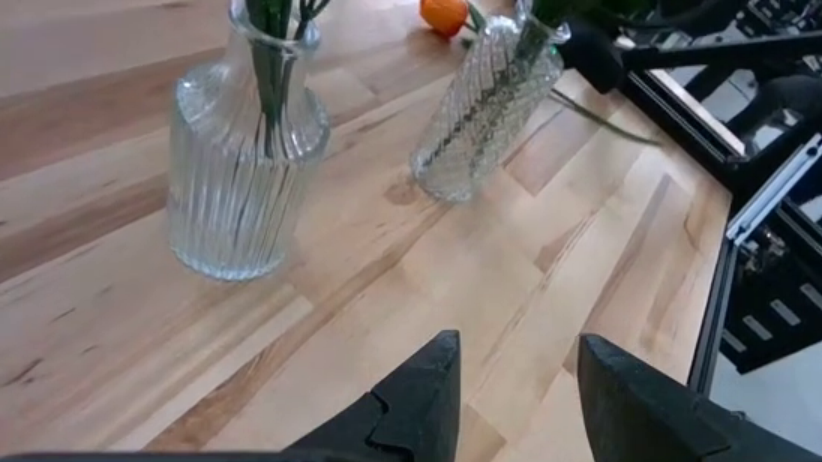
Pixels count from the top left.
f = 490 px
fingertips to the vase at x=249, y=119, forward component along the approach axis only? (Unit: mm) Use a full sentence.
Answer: For the fingertips to be even with the vase at x=249, y=119, the arm must advance 93 millimetres.
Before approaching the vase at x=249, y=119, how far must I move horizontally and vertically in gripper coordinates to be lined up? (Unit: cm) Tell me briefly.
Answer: You'd move 9.7 centimetres left and 4.8 centimetres up.
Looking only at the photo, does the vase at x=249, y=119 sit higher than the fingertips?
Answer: Yes.
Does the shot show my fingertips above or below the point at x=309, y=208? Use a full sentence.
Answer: In the shot, the fingertips are below the point at x=309, y=208.
